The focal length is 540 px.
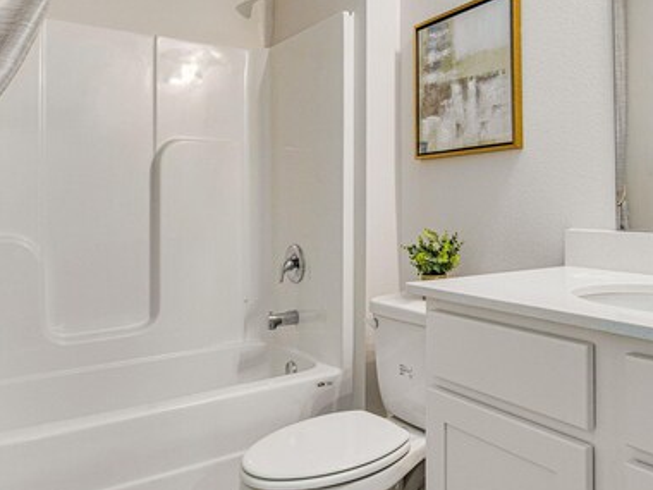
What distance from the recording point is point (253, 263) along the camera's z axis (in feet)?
8.31

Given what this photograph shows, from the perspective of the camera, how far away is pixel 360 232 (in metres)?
2.01

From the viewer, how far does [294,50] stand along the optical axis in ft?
7.55

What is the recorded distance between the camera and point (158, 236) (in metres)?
2.37

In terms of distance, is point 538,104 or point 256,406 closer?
point 538,104

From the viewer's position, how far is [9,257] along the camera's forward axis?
213cm

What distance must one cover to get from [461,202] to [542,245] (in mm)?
367

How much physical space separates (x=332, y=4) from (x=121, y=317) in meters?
1.53

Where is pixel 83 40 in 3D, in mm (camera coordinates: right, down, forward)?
(-921, -796, 2221)

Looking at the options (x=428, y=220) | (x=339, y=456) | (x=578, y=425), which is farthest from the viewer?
(x=428, y=220)

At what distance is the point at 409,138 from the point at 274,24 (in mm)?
1159

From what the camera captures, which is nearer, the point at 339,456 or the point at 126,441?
the point at 339,456

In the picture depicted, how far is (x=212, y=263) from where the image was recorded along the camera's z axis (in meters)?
2.45

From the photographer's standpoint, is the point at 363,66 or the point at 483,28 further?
the point at 363,66

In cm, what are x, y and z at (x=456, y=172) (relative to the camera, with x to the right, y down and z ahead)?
(45, -25, 179)

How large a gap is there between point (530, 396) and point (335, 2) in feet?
6.04

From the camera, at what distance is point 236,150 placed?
2499mm

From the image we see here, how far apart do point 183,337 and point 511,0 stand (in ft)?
5.93

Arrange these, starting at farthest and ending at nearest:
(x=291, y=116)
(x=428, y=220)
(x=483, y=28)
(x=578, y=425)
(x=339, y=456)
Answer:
1. (x=291, y=116)
2. (x=428, y=220)
3. (x=483, y=28)
4. (x=339, y=456)
5. (x=578, y=425)

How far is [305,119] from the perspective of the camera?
2234mm

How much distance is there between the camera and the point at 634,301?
1.08m

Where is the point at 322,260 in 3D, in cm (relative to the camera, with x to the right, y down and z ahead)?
(-1, 6, 211)

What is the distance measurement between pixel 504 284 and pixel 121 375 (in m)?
1.71
